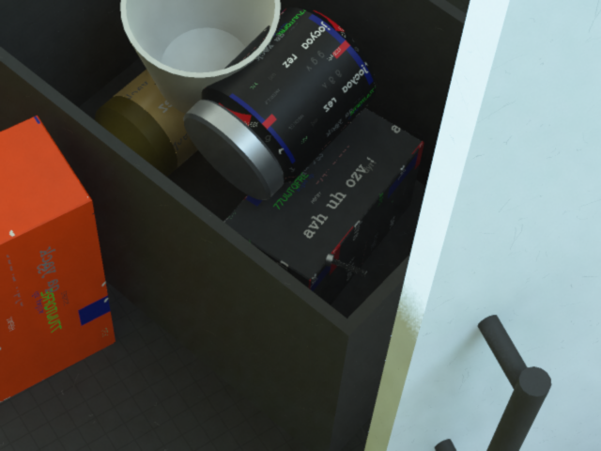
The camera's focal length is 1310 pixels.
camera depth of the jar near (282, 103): 73.0 cm
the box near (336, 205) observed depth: 78.0 cm
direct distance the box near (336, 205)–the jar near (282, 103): 8.1 cm
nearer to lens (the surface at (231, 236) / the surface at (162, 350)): the surface at (231, 236)
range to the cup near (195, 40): 83.2 cm
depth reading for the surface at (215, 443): 77.9 cm
